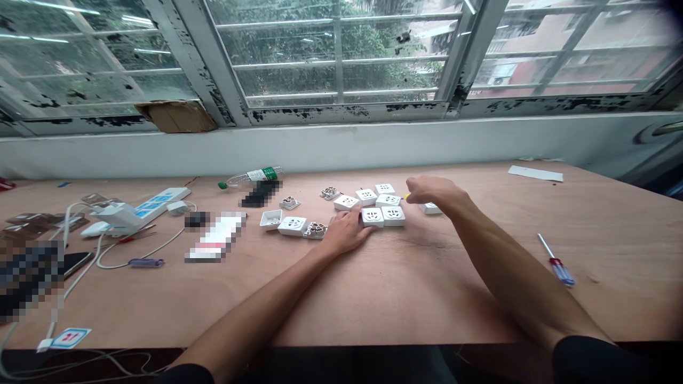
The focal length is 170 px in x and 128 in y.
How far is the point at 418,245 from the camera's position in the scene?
1.155 ft

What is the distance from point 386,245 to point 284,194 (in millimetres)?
375

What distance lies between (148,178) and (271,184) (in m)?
0.586

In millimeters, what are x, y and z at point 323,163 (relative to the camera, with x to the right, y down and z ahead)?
(-72, -157, 677)

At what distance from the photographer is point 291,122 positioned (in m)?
0.634

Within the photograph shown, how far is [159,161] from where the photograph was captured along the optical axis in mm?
672

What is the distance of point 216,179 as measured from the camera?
0.690m

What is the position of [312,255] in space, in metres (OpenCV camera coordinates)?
(-0.051, 0.150, 0.303)

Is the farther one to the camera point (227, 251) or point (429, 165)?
point (429, 165)

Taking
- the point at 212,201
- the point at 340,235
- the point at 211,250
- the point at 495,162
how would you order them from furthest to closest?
1. the point at 495,162
2. the point at 212,201
3. the point at 211,250
4. the point at 340,235

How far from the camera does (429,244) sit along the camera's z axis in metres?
0.351

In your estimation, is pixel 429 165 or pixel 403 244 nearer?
pixel 403 244

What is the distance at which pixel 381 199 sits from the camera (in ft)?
1.498

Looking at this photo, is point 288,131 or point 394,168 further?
point 394,168

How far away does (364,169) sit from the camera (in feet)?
2.336

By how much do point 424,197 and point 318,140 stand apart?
480 millimetres

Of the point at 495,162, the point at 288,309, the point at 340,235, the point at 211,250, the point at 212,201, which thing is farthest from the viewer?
the point at 495,162

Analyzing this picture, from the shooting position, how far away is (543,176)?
554 millimetres

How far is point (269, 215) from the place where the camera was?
445 mm

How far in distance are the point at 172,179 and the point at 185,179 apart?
64 millimetres

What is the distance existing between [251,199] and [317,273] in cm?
39.8

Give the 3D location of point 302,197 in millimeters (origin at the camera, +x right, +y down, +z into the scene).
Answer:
(-124, 20, 534)

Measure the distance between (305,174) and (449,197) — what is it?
21.72 inches
